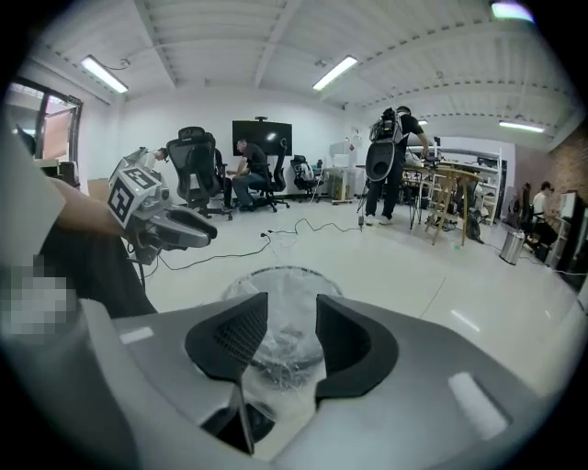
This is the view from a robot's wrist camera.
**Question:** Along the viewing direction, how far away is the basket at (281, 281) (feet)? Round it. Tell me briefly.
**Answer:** Roughly 1 ft.

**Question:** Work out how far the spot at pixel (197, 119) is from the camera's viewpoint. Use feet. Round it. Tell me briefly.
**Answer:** Around 7 ft.

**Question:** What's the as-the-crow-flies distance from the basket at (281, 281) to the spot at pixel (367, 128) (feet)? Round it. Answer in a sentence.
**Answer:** I'd say 17 ft.

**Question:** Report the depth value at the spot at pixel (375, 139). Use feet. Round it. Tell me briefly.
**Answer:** 4 ft, roughly.

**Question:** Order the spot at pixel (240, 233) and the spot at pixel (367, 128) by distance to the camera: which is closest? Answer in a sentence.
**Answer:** It's the spot at pixel (240, 233).

